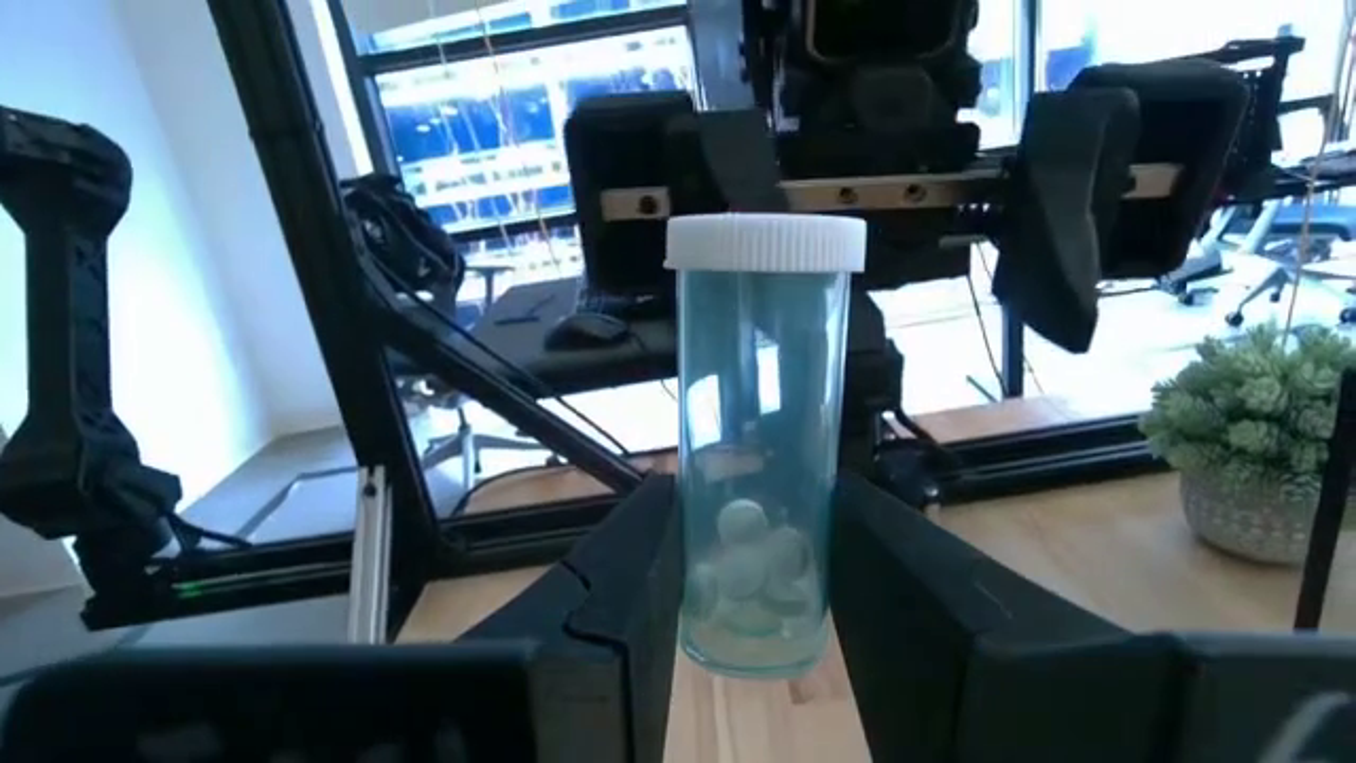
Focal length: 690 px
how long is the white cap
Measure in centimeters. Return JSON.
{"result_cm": 2.6}
